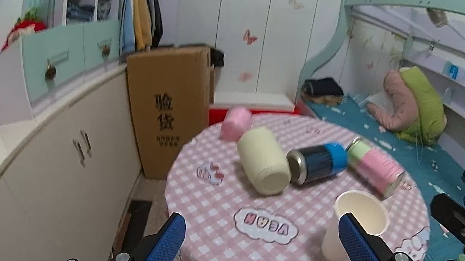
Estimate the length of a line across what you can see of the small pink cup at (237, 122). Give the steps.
Actual size ≈ 9.1 cm
Endpoints: (229, 141), (244, 107)
Size in the image = √((244 − 229)² + (141 − 107)²) = 37 px
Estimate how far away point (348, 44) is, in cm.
161.0
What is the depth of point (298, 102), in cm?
181.0
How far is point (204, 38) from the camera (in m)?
1.45
